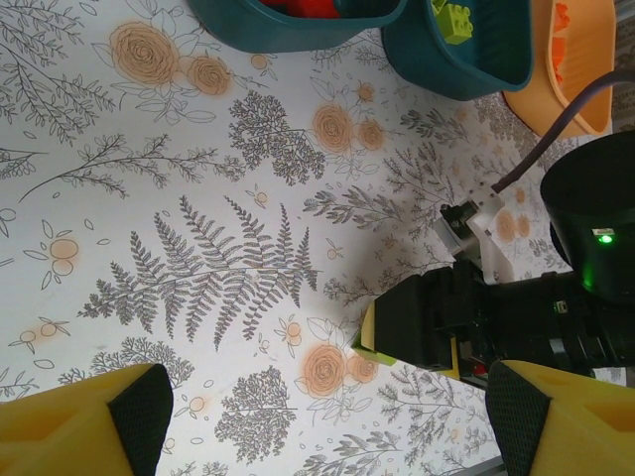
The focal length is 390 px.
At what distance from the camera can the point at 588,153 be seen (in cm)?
18.0

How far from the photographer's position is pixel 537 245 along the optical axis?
0.50 metres

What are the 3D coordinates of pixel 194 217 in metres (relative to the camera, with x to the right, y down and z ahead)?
(-0.082, -0.014, 0.252)

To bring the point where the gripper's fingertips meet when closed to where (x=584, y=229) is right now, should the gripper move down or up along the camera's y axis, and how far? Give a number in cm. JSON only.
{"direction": "up", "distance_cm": 3.8}

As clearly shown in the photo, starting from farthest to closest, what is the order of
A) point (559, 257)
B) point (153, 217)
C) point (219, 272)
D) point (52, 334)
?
point (559, 257), point (219, 272), point (153, 217), point (52, 334)

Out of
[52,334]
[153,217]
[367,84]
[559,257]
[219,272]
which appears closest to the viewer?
[52,334]

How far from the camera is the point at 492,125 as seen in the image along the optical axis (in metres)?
0.46

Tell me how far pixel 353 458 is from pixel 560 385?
0.912ft

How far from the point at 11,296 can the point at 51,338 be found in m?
0.03

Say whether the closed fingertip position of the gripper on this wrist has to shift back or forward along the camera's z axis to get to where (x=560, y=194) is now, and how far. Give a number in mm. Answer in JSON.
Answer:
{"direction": "forward", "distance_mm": 80}

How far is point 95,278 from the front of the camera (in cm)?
21.7

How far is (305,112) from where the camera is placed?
307 millimetres

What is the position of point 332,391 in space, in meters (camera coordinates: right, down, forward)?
(0.009, 0.120, 0.302)

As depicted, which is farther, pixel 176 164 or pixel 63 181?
pixel 176 164

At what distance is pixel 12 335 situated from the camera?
0.639 feet

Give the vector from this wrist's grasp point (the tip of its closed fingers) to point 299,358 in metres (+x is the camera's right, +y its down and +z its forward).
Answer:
(-0.018, 0.055, 0.194)

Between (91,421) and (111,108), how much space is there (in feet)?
0.70

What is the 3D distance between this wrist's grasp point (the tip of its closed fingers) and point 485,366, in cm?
16.6

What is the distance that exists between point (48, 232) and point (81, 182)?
3.2 cm

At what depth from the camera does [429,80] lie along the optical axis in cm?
36.3

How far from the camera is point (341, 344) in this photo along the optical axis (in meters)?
0.31

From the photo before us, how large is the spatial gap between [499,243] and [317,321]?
26.4 centimetres

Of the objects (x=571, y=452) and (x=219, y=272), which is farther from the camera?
(x=219, y=272)

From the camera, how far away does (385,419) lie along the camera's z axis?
13.02 inches

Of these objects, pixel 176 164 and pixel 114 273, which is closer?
pixel 114 273

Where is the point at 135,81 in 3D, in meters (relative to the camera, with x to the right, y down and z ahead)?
(-0.115, -0.097, 0.237)

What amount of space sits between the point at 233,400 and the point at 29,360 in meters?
0.12
